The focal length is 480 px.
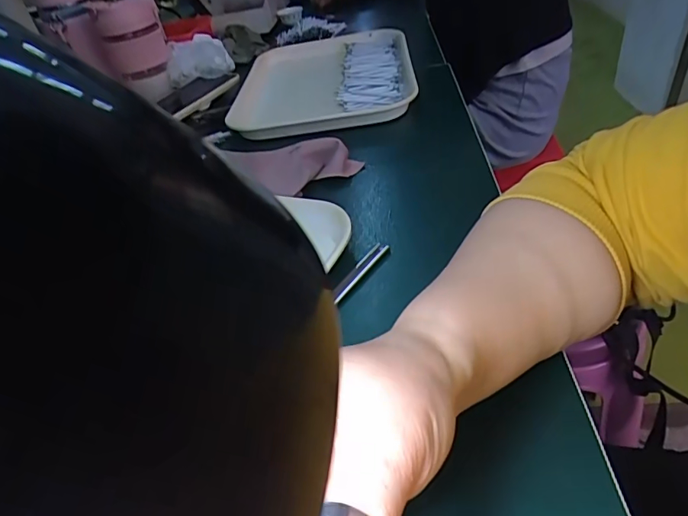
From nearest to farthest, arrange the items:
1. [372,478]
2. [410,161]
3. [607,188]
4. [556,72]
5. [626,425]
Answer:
[372,478] < [607,188] < [410,161] < [626,425] < [556,72]

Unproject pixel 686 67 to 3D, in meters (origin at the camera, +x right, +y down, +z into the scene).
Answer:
(1.164, -0.647, 1.628)

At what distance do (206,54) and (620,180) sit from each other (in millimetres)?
639

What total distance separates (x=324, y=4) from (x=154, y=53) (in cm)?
55.6

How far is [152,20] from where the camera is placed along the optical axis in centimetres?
67.9

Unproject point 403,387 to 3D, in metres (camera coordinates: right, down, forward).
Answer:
(0.019, 0.040, 0.150)

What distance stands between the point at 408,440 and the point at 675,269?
0.188 m

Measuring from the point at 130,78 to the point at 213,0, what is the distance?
1.061 ft

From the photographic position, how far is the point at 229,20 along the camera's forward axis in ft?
3.089

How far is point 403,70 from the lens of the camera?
626 mm

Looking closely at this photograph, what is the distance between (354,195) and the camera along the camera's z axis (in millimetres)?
434

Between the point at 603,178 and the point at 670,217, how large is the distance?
41 millimetres

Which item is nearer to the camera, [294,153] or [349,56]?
[294,153]

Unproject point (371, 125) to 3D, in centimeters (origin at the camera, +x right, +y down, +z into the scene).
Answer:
(3.2, -15.1, 54.4)

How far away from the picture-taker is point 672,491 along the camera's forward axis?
407 millimetres

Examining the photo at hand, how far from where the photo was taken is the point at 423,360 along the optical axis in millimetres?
168

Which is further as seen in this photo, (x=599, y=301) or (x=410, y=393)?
(x=599, y=301)

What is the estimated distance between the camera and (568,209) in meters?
0.252

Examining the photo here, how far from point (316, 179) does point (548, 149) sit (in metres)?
0.765

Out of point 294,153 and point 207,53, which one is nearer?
point 294,153

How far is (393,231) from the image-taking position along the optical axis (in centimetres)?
38.7

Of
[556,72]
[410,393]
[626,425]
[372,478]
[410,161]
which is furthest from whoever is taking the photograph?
[556,72]

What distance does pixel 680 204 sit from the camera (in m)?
0.220
